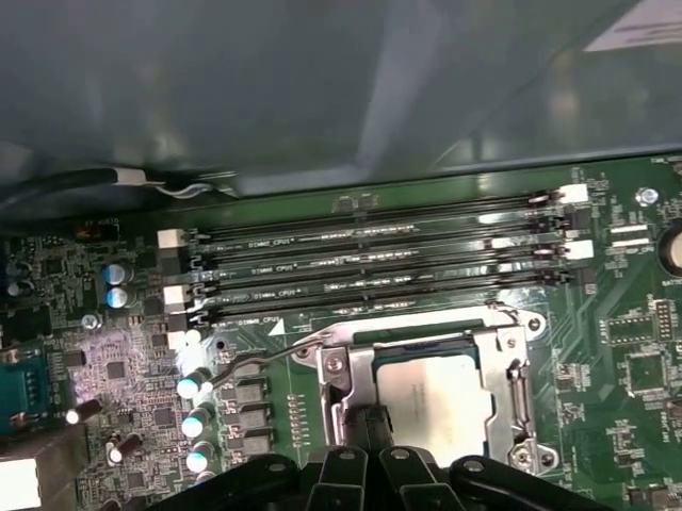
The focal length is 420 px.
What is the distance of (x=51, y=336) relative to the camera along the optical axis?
0.169 meters

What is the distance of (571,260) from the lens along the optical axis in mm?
157

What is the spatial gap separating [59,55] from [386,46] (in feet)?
0.158

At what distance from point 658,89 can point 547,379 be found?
0.119m

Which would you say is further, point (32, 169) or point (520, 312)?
point (520, 312)

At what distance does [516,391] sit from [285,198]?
120mm

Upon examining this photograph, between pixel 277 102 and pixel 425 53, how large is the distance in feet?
0.104

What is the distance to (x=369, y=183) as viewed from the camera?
17.0 cm

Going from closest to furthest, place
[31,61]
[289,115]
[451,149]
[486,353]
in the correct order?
[31,61]
[289,115]
[451,149]
[486,353]

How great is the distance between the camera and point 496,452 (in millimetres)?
166

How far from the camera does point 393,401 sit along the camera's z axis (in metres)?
0.164

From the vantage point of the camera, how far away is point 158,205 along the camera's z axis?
16.7cm

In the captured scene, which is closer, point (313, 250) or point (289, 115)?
point (289, 115)

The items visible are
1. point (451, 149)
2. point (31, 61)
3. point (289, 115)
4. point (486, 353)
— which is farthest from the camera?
point (486, 353)

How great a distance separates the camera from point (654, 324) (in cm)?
17.4

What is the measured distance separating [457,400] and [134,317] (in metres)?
0.132

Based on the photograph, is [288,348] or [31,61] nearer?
[31,61]

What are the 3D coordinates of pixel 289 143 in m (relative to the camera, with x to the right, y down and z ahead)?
(-0.014, -0.032, 0.115)

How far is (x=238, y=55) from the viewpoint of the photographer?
2.57 inches

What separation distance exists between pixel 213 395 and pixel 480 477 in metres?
0.111

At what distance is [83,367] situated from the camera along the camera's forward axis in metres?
0.169

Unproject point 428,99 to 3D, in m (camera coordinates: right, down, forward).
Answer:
(0.019, -0.034, 0.089)

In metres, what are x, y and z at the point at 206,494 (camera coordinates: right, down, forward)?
(-0.028, 0.049, 0.087)
